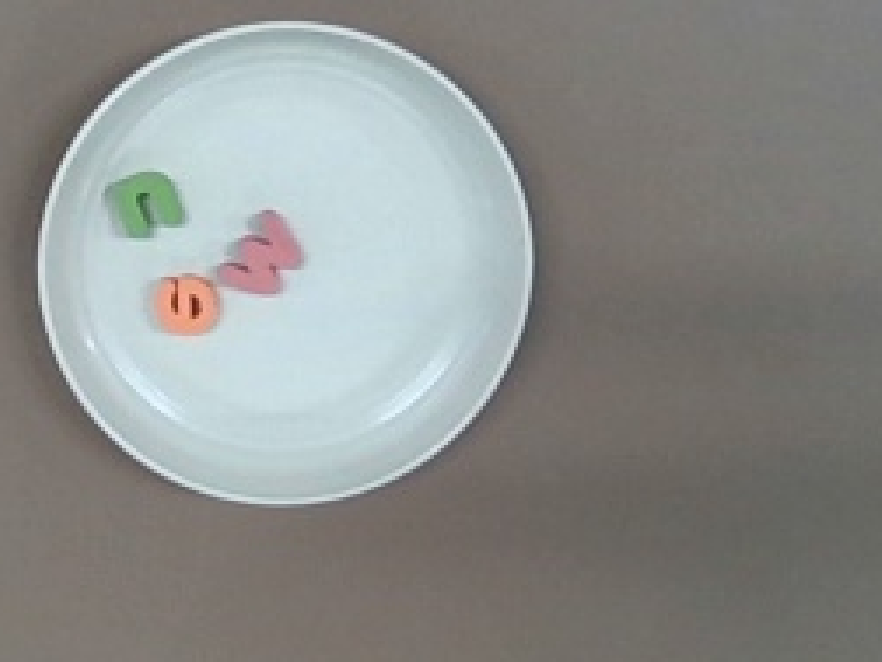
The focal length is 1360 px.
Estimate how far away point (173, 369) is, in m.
0.570
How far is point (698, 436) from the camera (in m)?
0.593
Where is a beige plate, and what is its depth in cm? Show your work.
Pixel: (425, 404)
Edges: (40, 264), (533, 264)
Size in the image = 533 - 40 = 493 px
True size ≈ 19.8 cm
Depth = focal length · true size / size in the image = 1360 · 19.8 / 493 = 54.6 cm
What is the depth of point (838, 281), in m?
0.576
